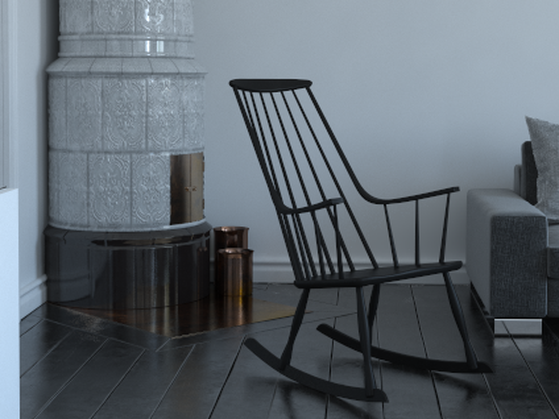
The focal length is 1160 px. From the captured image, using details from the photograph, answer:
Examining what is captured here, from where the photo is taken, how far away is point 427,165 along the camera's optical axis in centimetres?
563

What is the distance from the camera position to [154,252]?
16.7 ft

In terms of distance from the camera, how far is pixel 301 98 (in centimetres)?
563

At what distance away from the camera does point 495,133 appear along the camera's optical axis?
5.59 meters

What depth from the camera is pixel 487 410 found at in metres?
3.56

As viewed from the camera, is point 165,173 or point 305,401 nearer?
point 305,401

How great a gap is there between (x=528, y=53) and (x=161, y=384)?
2.64 m

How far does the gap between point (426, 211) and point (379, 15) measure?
3.23 ft

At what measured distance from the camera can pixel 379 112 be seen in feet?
18.4

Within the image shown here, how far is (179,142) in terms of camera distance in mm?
5145

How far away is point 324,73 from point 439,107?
58 centimetres

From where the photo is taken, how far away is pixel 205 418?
3506mm

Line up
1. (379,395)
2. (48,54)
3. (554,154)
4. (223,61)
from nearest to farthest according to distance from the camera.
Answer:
1. (379,395)
2. (554,154)
3. (48,54)
4. (223,61)

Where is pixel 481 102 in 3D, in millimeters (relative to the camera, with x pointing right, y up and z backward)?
(984, 522, -5574)

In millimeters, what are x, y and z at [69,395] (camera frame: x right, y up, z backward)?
(-659, -584, -3757)

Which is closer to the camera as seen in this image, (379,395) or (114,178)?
(379,395)

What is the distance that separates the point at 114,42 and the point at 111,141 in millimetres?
428

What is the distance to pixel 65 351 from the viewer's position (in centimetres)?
435

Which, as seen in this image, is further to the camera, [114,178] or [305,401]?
[114,178]

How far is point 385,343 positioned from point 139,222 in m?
1.28

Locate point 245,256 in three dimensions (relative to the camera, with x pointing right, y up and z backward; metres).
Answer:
(-0.15, -0.21, -5.37)

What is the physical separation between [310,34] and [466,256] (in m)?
1.30

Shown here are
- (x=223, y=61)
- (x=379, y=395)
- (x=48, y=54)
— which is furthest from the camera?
(x=223, y=61)
